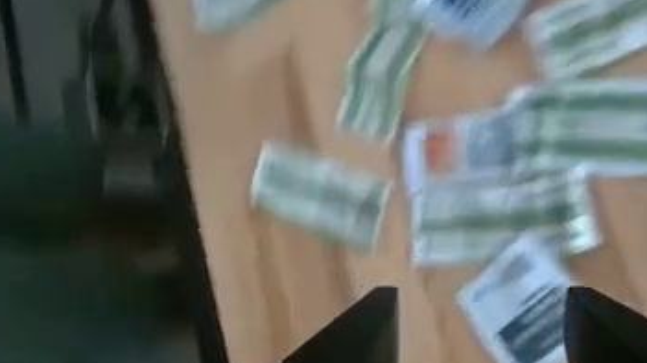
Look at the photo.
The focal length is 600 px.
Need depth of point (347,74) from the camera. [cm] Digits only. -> 30.7
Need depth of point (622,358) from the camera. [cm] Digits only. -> 7.3
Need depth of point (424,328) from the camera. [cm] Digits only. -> 27.0
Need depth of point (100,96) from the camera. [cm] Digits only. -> 34.8
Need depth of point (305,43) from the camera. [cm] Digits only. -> 32.6
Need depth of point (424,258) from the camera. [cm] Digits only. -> 27.3
